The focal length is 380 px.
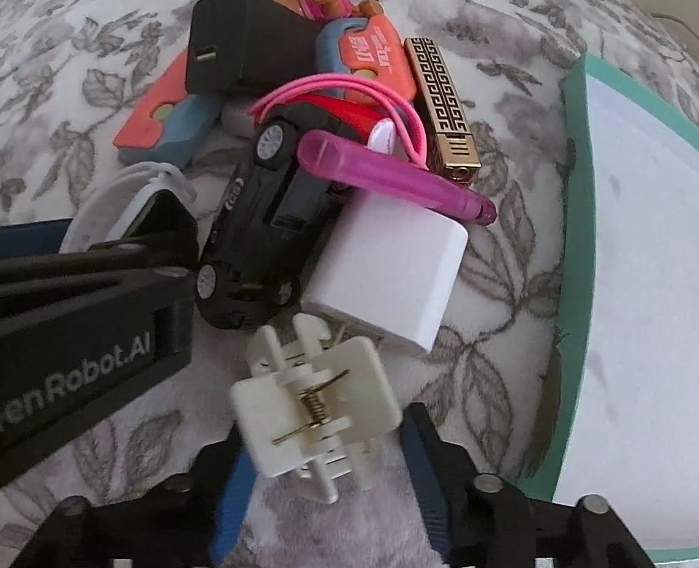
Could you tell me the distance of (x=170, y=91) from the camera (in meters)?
0.14

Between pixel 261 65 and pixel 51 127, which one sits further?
pixel 51 127

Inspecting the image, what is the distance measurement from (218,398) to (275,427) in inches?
1.95

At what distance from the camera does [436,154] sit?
0.14 m

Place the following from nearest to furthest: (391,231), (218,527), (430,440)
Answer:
1. (218,527)
2. (430,440)
3. (391,231)

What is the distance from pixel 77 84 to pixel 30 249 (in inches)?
5.75

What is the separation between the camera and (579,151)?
5.50 inches

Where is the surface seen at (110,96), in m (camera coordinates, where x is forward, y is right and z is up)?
(0.166, -0.134, 0.112)

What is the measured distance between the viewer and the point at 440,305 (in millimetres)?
109

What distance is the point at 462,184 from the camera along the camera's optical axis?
14.4 cm

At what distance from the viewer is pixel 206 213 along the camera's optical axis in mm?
144

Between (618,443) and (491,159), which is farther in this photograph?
(491,159)

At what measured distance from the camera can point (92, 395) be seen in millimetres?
44

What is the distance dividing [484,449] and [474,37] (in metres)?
0.22

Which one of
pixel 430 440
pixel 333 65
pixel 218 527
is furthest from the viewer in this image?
pixel 333 65

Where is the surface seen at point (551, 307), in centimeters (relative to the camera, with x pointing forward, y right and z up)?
(13.9, 8.3, -0.8)

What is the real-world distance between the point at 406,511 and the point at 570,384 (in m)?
0.07

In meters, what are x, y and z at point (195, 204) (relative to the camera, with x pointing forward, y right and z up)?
(0.145, -0.063, 0.034)

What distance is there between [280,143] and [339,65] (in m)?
0.08

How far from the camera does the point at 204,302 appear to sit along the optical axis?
0.351ft

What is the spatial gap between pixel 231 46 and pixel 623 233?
18.8cm

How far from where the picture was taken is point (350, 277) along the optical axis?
107 millimetres

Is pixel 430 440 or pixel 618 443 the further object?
pixel 618 443
